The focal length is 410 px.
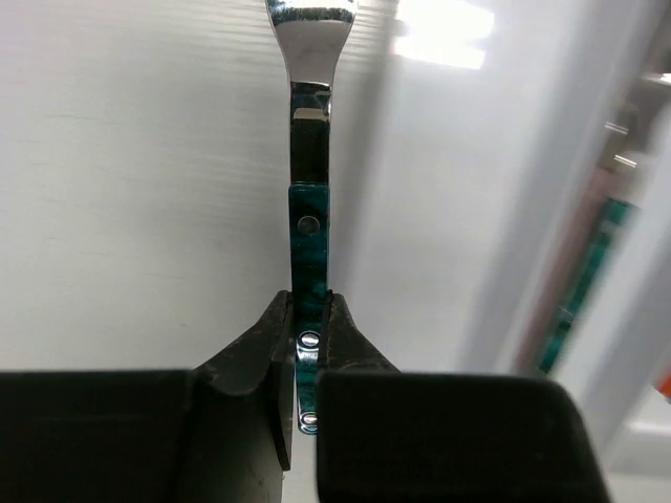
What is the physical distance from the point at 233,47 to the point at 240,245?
8.6 cm

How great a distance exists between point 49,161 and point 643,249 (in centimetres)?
28.3

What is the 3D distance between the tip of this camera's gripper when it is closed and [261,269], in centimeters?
6.3

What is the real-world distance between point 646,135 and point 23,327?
31.7 cm

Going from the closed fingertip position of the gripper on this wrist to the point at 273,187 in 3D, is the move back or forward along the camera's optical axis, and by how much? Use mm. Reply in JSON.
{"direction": "forward", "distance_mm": 37}

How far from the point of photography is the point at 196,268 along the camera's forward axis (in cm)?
20.4

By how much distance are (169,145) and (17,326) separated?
5.29 inches

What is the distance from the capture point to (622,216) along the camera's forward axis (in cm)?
18.0

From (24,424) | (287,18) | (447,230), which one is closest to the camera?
(24,424)

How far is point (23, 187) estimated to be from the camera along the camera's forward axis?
184 millimetres

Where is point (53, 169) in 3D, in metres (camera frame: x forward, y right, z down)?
(0.181, -0.121, -0.038)

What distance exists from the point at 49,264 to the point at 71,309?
27 millimetres

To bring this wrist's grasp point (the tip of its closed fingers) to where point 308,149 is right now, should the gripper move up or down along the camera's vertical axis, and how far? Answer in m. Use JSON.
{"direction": "up", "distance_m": 0.047}

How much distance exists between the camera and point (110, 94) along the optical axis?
0.551 ft

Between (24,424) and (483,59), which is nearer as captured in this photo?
(24,424)

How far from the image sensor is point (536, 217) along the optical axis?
0.194 meters

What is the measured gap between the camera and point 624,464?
277 millimetres

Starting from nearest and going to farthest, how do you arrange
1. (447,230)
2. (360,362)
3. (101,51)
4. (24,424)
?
(24,424) → (360,362) → (101,51) → (447,230)

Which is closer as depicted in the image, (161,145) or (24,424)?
(24,424)

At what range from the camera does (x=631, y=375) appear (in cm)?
23.8

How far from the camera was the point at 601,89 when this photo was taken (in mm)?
169

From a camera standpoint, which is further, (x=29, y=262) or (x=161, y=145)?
(x=29, y=262)

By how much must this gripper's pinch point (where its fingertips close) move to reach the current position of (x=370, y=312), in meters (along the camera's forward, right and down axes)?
(0.066, 0.028, 0.013)

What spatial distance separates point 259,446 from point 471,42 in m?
0.165

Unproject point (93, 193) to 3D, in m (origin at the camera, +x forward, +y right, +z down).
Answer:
(0.186, -0.106, -0.028)

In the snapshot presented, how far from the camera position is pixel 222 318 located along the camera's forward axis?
217 mm

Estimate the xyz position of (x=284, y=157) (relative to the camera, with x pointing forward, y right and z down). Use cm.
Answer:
(18.1, -1.9, -4.3)
